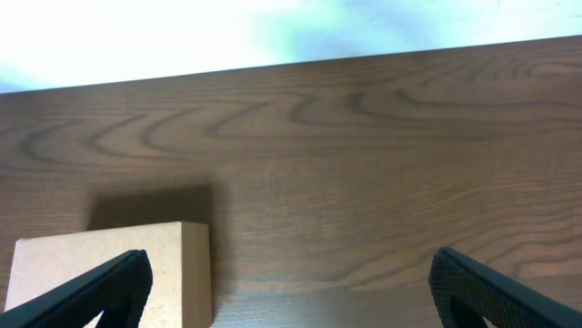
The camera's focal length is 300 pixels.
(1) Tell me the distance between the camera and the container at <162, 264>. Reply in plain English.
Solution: The z-distance from the camera to the container at <162, 264> is 320mm.
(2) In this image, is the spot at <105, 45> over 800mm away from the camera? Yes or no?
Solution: no
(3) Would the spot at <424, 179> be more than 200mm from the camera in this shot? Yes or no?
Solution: yes
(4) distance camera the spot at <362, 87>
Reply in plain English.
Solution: Looking through the camera, the spot at <362, 87> is about 469mm away.
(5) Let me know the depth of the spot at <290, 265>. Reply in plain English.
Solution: Along the camera's viewing axis, the spot at <290, 265> is 408mm out.
